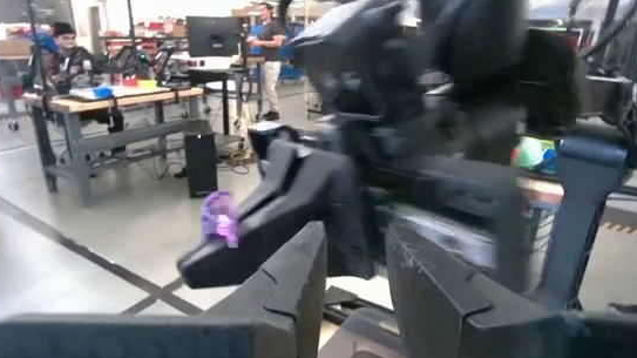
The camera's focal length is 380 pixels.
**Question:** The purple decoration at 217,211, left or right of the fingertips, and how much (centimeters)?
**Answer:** For the purple decoration at 217,211: 5.8 centimeters left.

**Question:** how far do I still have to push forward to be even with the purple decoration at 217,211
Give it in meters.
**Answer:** Close to 0.056 meters.

